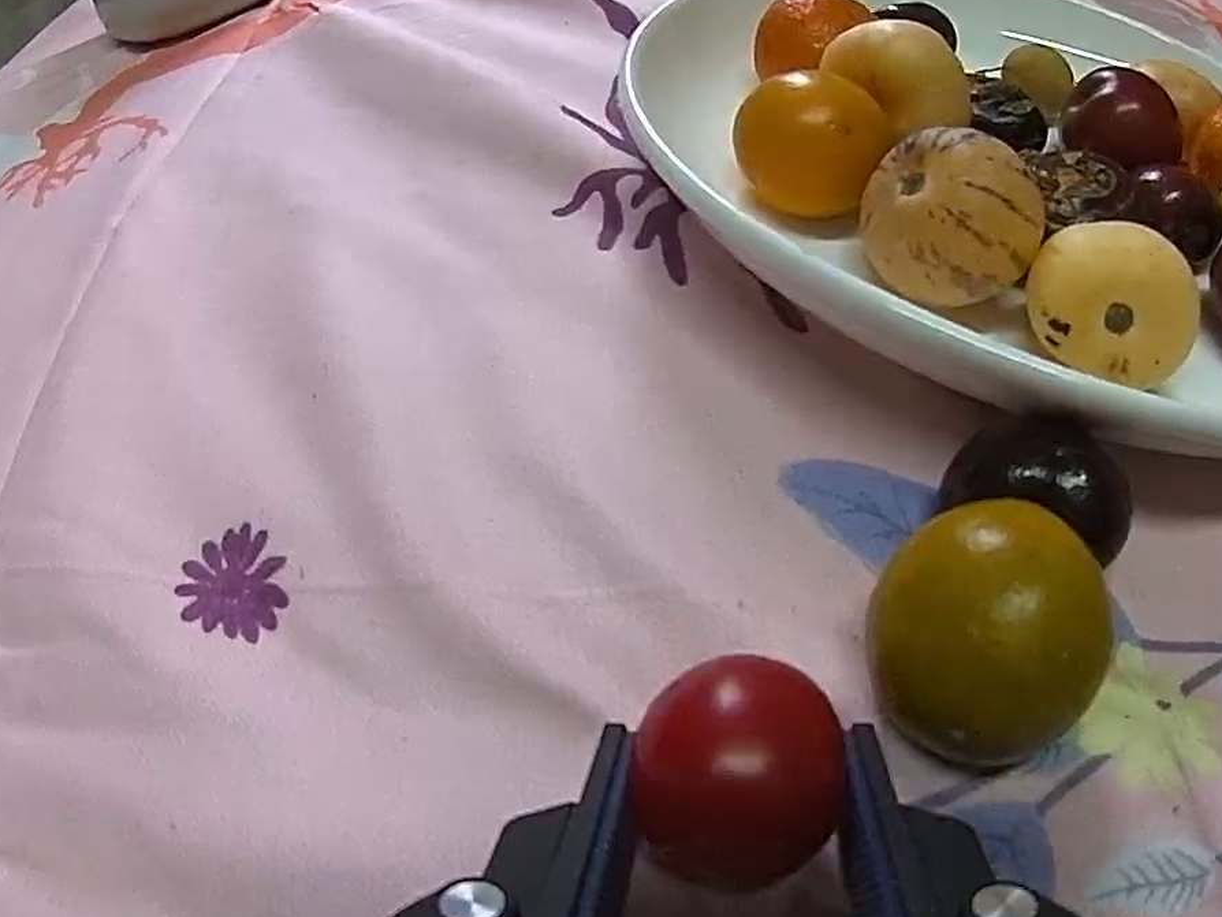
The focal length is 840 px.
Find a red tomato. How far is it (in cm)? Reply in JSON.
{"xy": [737, 787], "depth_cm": 10.1}
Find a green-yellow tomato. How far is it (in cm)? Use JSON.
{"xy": [988, 633], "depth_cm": 11.2}
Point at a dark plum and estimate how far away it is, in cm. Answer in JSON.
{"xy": [1040, 481], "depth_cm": 13.9}
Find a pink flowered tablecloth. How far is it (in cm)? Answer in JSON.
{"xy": [256, 321], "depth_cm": 18.3}
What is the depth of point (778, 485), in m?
0.164
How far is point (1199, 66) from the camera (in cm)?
26.2
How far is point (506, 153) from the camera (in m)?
0.228
